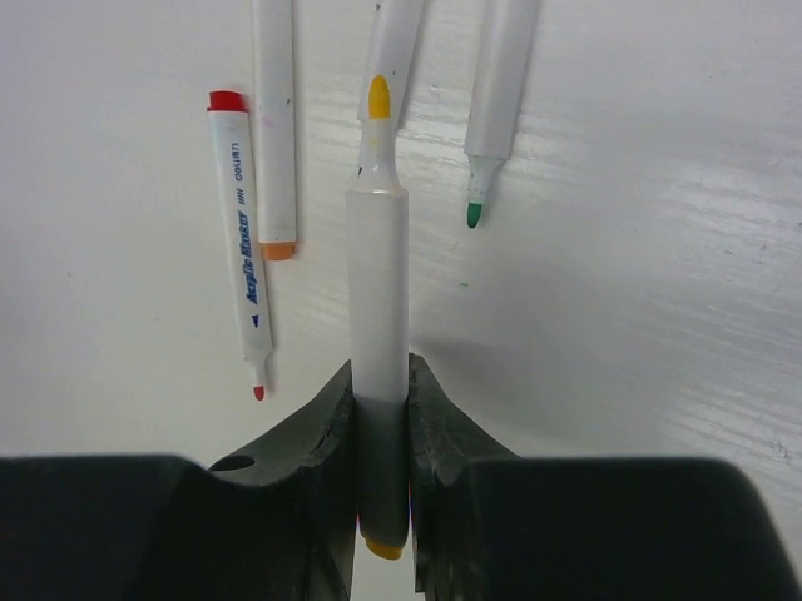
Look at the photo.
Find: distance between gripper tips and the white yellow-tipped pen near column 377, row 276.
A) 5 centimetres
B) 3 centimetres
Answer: A)
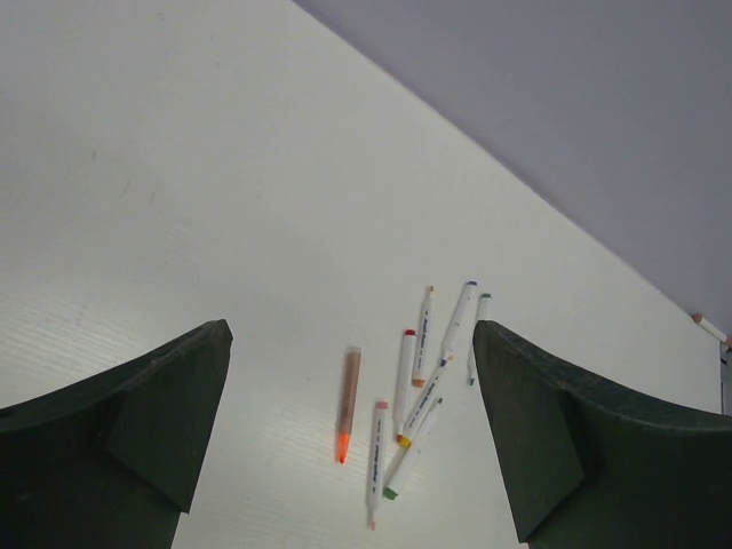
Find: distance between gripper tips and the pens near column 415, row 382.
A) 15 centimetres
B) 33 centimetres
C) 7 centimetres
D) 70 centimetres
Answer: B)
